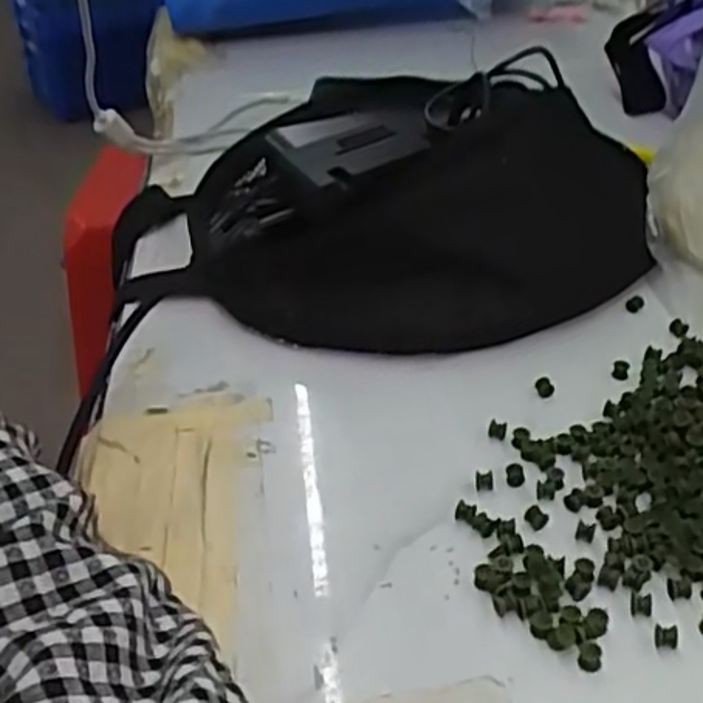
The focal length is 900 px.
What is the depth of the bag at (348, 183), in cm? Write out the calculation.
Edge pixels: (111, 257), (645, 179)
Physical size ≈ 28.5 cm
Apparent size = √((645 − 111)² + (257 − 179)²) = 540 px
Depth = focal length × physical size / apparent size = 900 × 28.5 / 540 = 47.5 cm
